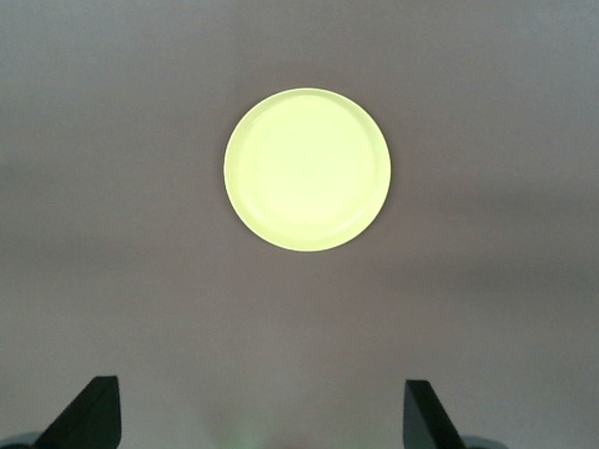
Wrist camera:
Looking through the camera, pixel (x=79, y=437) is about 5 inches away.
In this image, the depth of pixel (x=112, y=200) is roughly 23 inches.
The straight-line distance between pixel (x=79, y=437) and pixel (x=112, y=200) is 19 inches.
